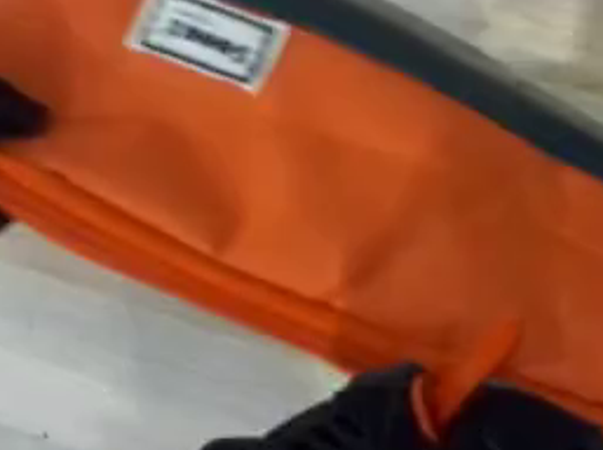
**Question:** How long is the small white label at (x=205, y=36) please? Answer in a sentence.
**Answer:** I make the small white label at (x=205, y=36) about 1.4 in.

